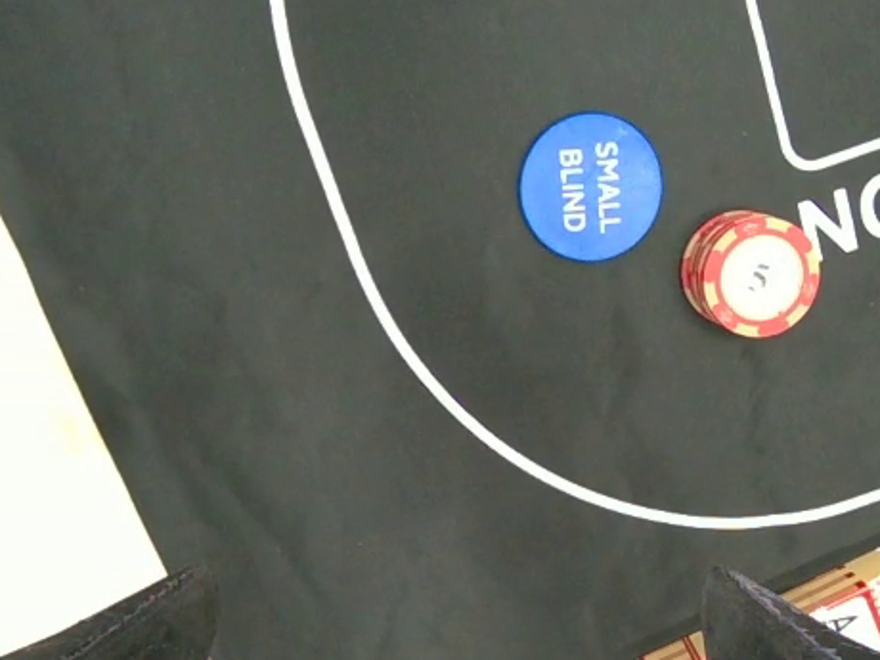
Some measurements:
how far is the blue disc in front of gripper along the direction its pointing
(A) 0.172 m
(B) 0.363 m
(A) 0.172 m
Are you pointing at the blue disc closely enough that the miss is under 0.02 m?
(A) No
(B) Yes
(A) No
